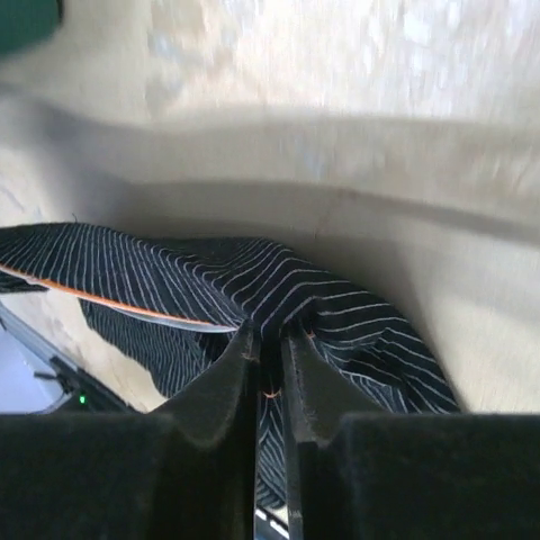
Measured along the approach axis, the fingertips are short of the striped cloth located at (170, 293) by 3.2 centimetres.
